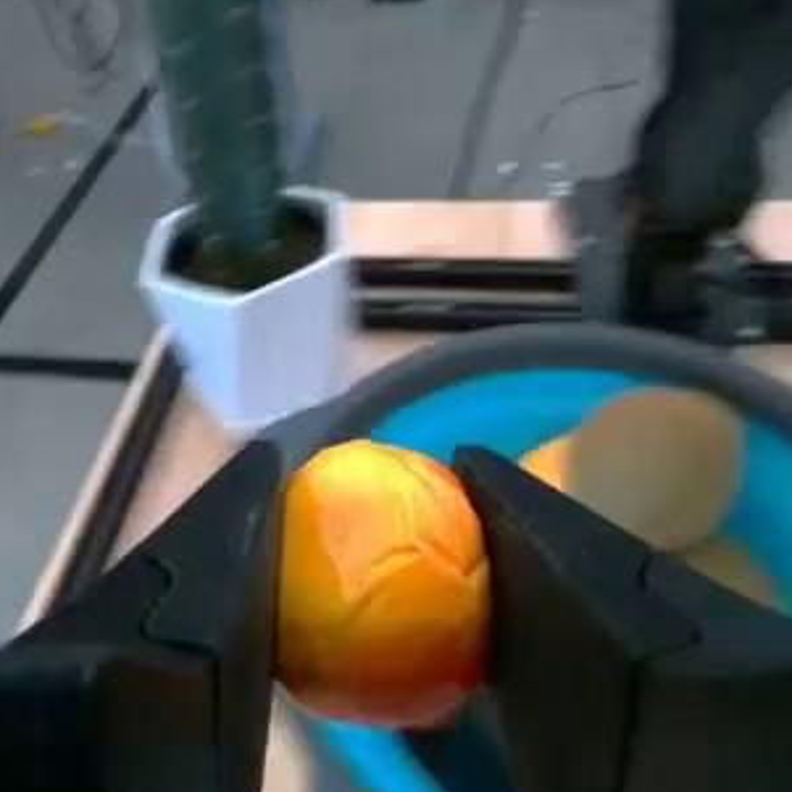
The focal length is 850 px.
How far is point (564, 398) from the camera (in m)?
0.330
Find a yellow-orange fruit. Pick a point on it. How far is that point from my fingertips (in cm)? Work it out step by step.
Where the fingertips would meet: at (372, 490), depth ≈ 11.0 cm
Yellow-orange fruit: at (382, 609), depth ≈ 8.4 cm
Forward = object depth - fingertip depth = 8.4 - 11.0 = -2.6 cm
Right of the fingertips ≈ -0.1 cm
Down from the fingertips ≈ 0.7 cm
Straight-line distance = √(forward² + right² + down²) = √((-2.6)² + (-0.1)² + 0.7²) = 2.7 cm
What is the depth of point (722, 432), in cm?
26.8
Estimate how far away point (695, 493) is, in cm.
26.5
